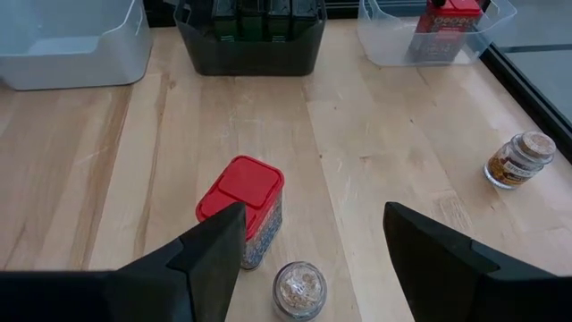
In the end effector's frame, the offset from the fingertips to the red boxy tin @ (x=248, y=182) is 4.0 cm left, 3.7 cm down and 10.6 cm forward.
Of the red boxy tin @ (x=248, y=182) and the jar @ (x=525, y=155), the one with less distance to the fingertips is the red boxy tin.
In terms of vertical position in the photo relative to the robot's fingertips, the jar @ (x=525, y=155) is further up.
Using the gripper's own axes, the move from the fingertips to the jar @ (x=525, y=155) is 22.6 cm right, 3.8 cm down and 17.4 cm forward.
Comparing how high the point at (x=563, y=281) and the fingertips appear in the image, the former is lower.
